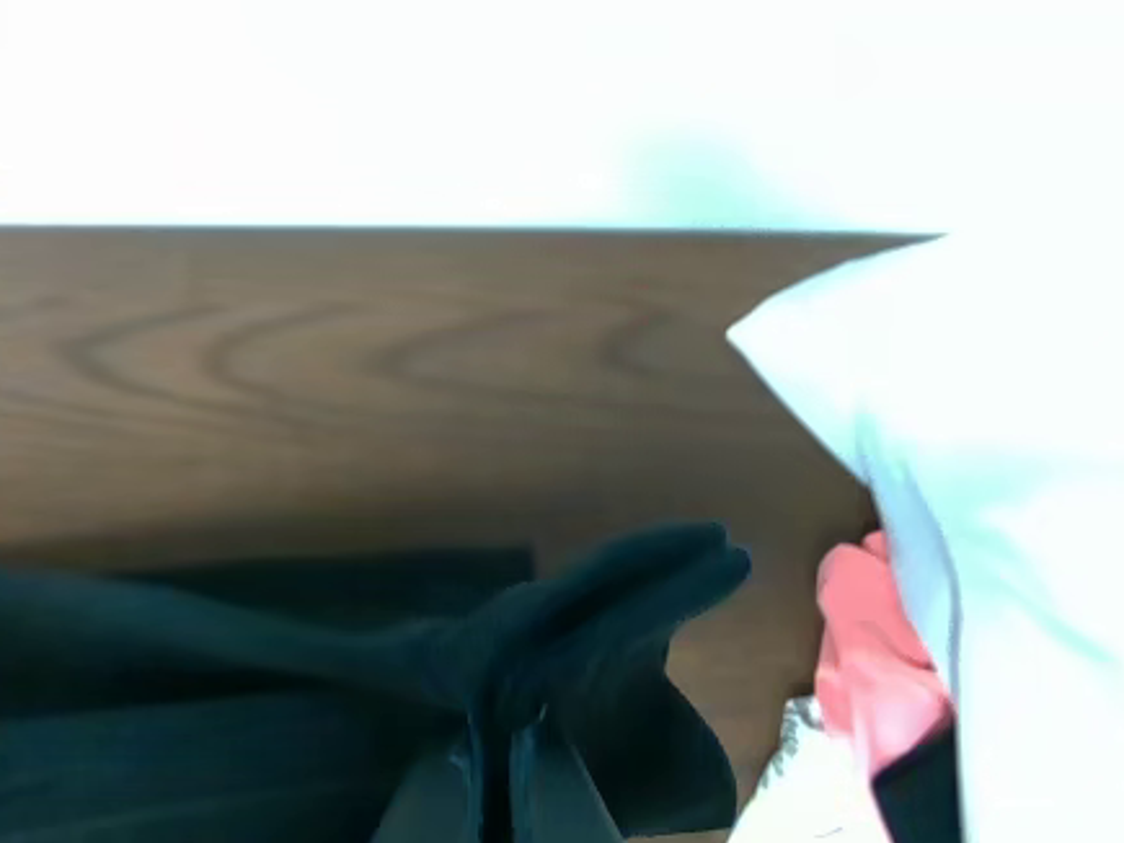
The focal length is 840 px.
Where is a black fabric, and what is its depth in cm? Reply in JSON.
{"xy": [913, 787], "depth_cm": 33.8}
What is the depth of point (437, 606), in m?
0.431
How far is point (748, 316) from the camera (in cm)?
49.1
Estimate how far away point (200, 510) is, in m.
0.469
